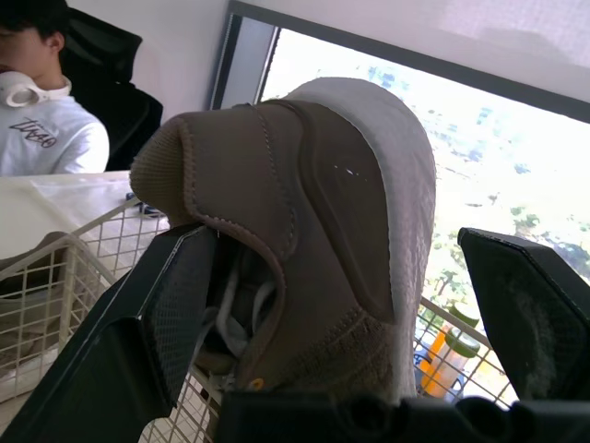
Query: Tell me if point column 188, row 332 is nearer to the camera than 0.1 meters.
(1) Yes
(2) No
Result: 1
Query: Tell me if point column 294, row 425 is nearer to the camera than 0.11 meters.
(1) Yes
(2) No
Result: 1
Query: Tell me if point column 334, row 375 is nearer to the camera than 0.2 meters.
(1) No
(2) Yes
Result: 2
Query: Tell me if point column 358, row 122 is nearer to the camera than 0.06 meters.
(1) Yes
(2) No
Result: 2
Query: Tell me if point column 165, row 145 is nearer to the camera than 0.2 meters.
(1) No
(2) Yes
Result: 2
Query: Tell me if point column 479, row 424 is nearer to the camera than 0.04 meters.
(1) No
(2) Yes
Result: 1
